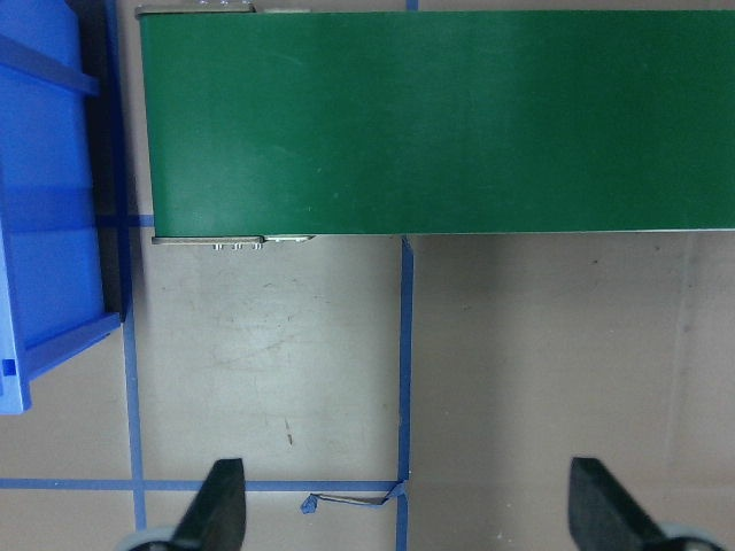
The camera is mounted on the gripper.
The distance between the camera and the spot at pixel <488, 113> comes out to 37.0 centimeters.
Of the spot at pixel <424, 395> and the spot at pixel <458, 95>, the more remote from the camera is the spot at pixel <424, 395>.
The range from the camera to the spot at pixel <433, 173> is 37.5 centimeters.
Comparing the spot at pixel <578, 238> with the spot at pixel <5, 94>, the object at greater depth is the spot at pixel <578, 238>.
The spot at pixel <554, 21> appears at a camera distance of 36.2 centimeters.
